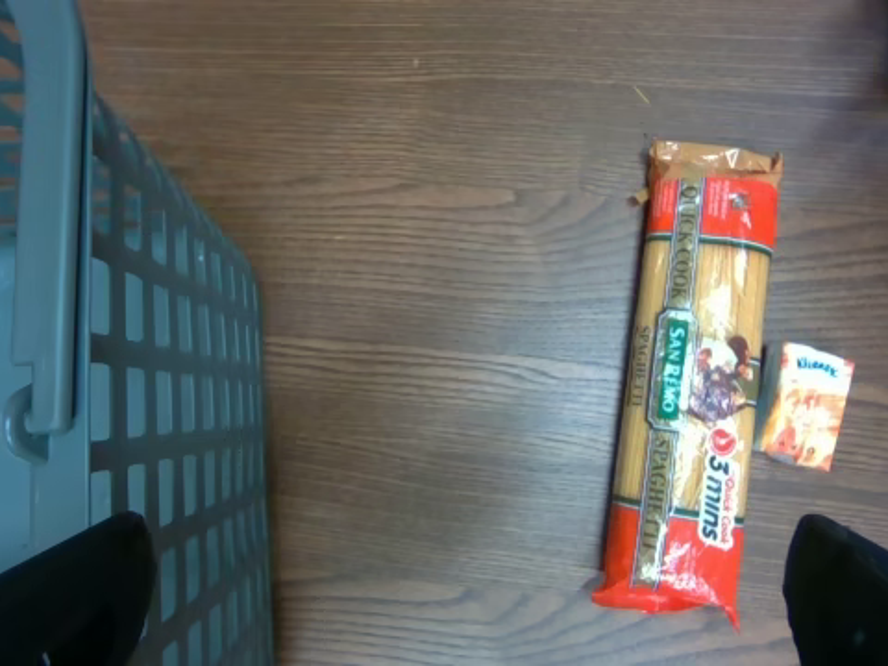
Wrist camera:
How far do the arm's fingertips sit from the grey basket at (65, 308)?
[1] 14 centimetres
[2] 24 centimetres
[1]
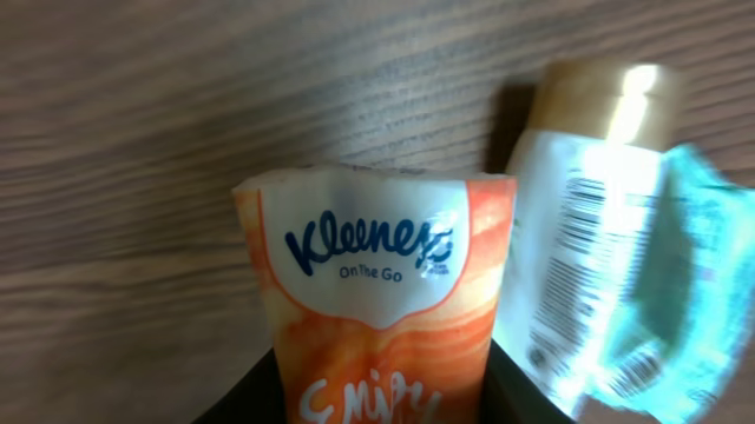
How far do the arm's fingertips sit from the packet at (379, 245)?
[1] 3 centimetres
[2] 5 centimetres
[2]
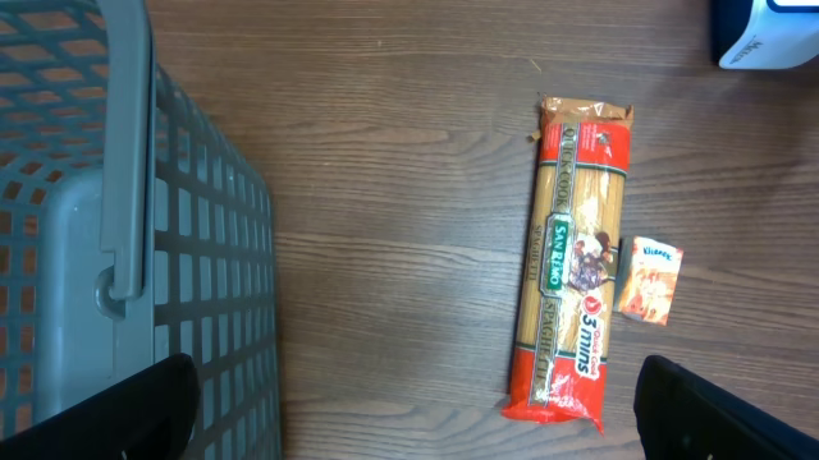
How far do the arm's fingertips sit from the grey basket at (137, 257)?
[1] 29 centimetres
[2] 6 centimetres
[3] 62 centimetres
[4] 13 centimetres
[4]
